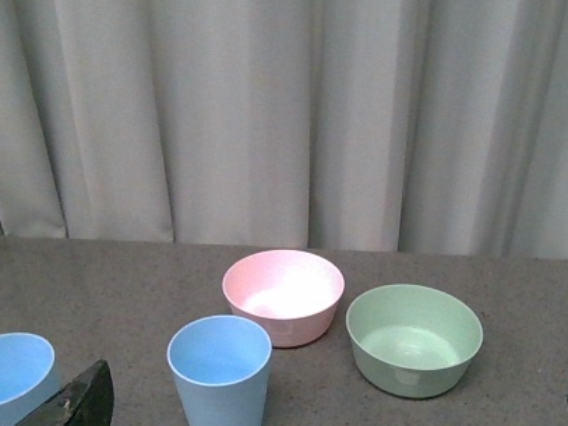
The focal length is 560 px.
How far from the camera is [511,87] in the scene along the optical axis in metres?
0.60

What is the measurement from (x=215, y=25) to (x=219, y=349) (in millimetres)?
332

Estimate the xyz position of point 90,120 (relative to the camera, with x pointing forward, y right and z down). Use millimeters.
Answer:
(622, -215, -101)

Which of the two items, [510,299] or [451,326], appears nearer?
[451,326]

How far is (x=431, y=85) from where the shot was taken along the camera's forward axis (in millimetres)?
636

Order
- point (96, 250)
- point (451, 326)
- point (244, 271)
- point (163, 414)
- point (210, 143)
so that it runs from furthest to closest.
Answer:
point (96, 250), point (210, 143), point (244, 271), point (451, 326), point (163, 414)

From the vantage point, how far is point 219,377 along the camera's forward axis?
17.86 inches

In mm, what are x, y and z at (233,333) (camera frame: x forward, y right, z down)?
(441, -40, 96)

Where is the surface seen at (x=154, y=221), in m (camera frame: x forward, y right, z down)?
(0.702, -0.164, 0.011)

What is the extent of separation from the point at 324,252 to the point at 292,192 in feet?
0.29

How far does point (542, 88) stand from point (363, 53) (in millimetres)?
218

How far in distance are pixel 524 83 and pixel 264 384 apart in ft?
1.46

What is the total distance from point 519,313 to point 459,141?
0.680ft

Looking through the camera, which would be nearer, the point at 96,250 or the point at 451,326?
the point at 451,326

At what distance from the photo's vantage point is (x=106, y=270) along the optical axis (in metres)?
0.65

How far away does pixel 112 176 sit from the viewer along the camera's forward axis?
66.4 centimetres

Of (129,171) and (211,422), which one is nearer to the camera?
(211,422)

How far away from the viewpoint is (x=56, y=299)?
59.9 cm

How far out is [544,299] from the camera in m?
0.60

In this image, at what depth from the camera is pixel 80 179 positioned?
0.69 metres

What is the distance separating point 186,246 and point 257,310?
0.554 ft

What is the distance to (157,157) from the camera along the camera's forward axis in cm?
66.1

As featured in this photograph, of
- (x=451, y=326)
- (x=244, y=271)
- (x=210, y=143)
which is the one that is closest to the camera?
(x=451, y=326)
